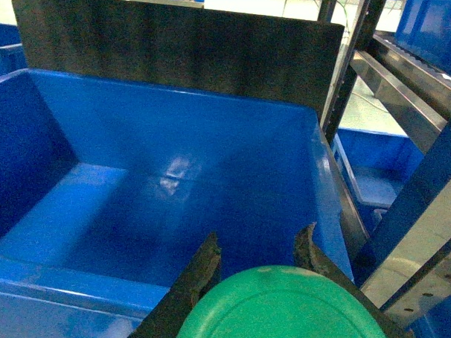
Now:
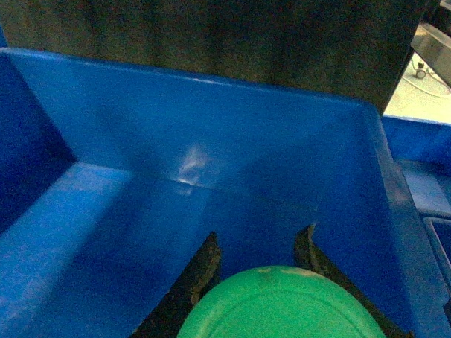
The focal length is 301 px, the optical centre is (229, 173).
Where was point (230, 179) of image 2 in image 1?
[209, 171]
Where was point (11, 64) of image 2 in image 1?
[31, 81]
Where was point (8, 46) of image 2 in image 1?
[28, 67]
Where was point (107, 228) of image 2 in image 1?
[110, 212]
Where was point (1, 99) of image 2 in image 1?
[23, 109]
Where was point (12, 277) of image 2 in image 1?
[35, 248]
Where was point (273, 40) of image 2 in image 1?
[239, 63]
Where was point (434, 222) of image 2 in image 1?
[382, 213]
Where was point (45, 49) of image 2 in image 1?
[60, 69]
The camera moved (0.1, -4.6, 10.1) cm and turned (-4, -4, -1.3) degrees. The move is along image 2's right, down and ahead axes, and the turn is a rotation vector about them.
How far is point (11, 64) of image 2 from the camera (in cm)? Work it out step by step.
In image 1: (31, 81)
Lens distortion: small
Without the rotation = (31, 81) rotated by (4, 4, 1.3) degrees = (58, 58)
Parallax in x = 58 - 11 = 47 px
Pixels from centre = 58 - 229 = -171 px
Depth = (focal length * move right - pixels from centre * move ahead) / parallax = (301 * 0.1 - (-171) * 10.1) / 47 = (30.1 - (-1727.1)) / 47 = 1757.2 / 47 = 37.4 cm
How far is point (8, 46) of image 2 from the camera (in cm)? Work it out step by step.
In image 1: (28, 67)
Lens distortion: small
Without the rotation = (28, 67) rotated by (4, 4, 1.3) degrees = (55, 44)
Parallax in x = 55 - 8 = 47 px
Pixels from centre = 55 - 229 = -174 px
Depth = (focal length * move right - pixels from centre * move ahead) / parallax = (301 * 0.1 - (-174) * 10.1) / 47 = (30.1 - (-1757.4)) / 47 = 1787.5 / 47 = 38.0 cm
